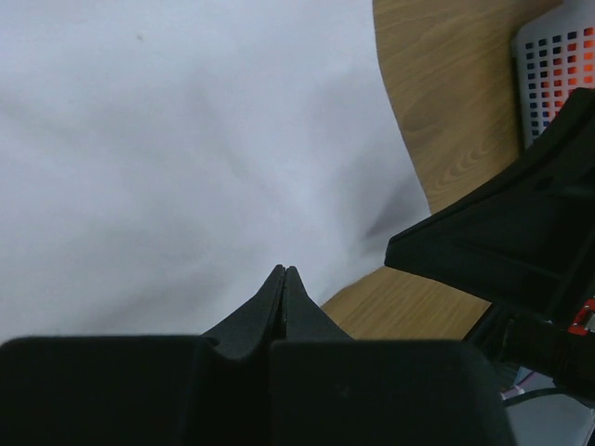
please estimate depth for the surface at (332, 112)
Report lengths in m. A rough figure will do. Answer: It's 0.24 metres away.
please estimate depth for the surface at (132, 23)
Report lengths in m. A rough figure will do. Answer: It's 0.17 metres away.
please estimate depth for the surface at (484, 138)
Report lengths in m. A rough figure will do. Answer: It's 0.39 metres away.
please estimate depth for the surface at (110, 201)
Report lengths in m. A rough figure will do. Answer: It's 0.17 metres away.
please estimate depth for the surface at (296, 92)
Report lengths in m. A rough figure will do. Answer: It's 0.22 metres away.
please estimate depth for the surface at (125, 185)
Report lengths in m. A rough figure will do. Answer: It's 0.18 metres away.
